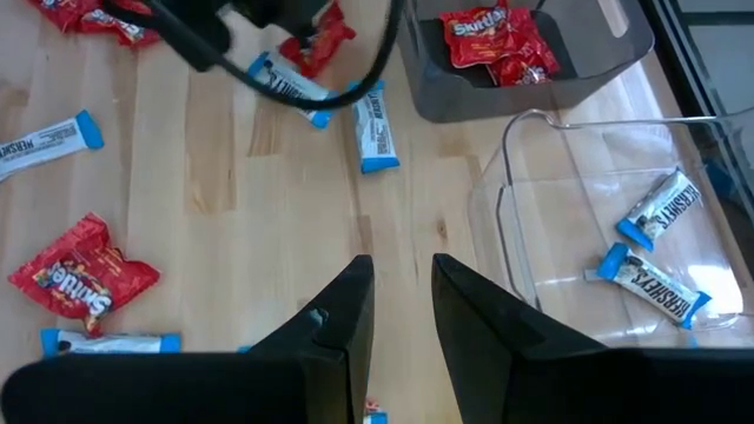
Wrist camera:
Q1. Q: lateral offset of the red packet at (79,278) from the end effector's fingertips. (in m) Number only. Use signs: + is left.
A1. +0.229

Q2. Self-check: in my camera frame, up or down to aim at the red packet at (79,278)?
A2. down

